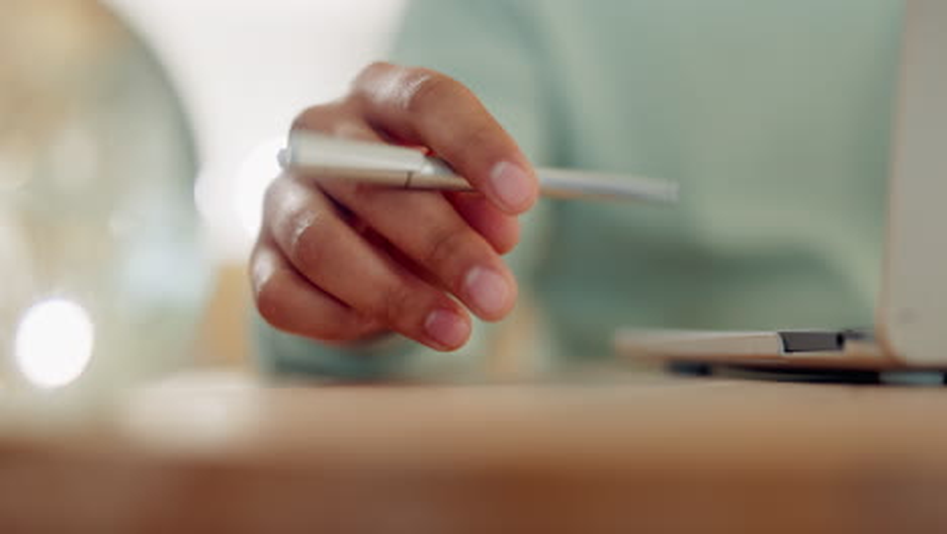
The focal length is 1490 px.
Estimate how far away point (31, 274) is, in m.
0.73
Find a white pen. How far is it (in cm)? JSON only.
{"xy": [442, 176], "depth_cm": 51.5}
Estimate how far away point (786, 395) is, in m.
0.61
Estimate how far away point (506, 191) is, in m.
0.51
